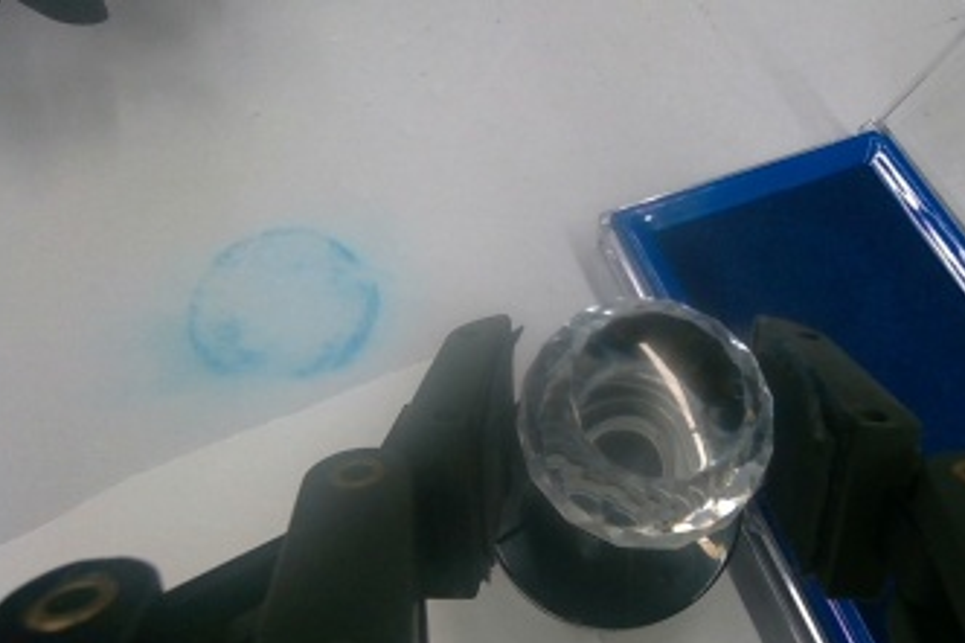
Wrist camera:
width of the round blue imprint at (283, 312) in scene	4.7cm
